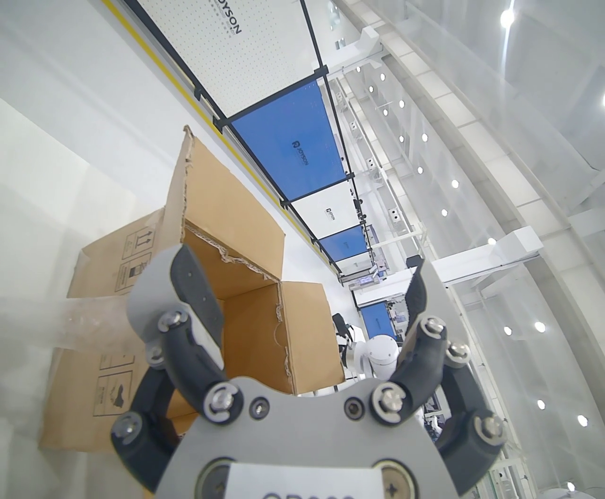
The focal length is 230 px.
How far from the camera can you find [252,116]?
216.7cm

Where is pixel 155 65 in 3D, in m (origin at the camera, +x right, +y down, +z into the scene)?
(-1.085, -1.311, 1.510)

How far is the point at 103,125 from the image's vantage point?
1.027m

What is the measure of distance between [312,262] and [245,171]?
2.053m

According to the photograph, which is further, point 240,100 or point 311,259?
point 311,259

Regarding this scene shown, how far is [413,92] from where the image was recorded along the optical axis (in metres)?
6.073

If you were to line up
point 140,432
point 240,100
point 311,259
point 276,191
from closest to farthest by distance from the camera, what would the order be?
point 140,432
point 240,100
point 276,191
point 311,259

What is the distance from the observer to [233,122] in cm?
217.8

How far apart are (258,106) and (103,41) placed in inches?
47.20

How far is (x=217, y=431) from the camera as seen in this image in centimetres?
5.5

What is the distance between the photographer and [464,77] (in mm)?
4856

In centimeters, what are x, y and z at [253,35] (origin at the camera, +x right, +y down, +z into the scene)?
(-41.2, -161.5, 161.2)

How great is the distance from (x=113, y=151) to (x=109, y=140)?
0.207 feet

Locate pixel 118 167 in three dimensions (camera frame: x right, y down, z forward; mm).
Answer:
(-914, -400, 1047)

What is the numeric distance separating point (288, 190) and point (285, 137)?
809 millimetres

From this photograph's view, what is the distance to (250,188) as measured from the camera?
2.492 meters

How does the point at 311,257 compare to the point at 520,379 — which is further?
the point at 520,379

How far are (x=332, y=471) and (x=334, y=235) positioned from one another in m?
4.310

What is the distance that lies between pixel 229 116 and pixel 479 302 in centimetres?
688.3

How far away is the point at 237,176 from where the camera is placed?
2276mm

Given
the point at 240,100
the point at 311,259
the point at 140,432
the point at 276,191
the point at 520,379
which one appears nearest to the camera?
the point at 140,432

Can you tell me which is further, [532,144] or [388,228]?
[388,228]

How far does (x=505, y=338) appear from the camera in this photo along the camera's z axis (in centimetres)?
528.8
